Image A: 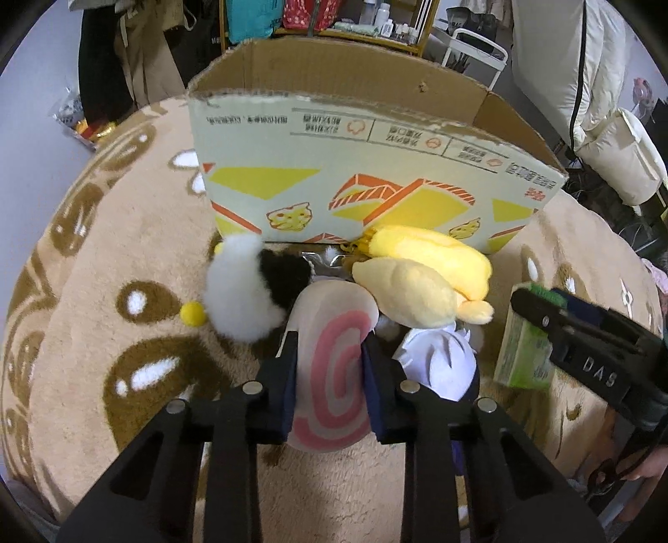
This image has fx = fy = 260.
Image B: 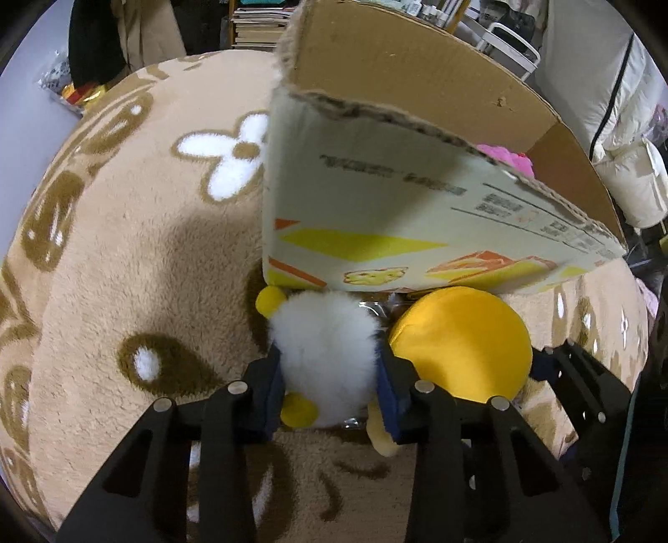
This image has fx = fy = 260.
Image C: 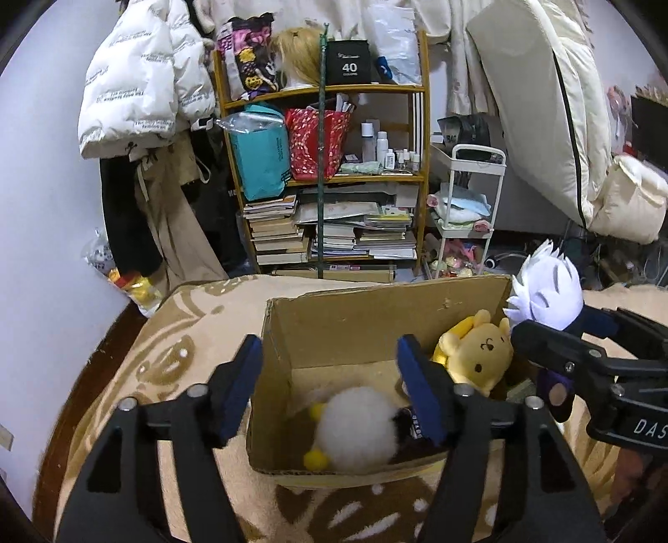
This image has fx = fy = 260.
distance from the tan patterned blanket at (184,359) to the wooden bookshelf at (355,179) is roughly 753 mm
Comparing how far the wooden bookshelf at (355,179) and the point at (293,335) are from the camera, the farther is the wooden bookshelf at (355,179).
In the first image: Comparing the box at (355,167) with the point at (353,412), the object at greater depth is the box at (355,167).
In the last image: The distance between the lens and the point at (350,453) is 116 mm.
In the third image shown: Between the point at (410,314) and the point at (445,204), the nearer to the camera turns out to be the point at (410,314).
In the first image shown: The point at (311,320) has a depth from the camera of 107 mm.
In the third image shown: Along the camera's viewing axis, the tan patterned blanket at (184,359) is 291 mm out.
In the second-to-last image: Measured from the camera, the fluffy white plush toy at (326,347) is 95 mm away.
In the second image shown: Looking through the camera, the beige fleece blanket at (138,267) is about 121 mm away.
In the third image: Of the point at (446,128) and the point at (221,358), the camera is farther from the point at (446,128).
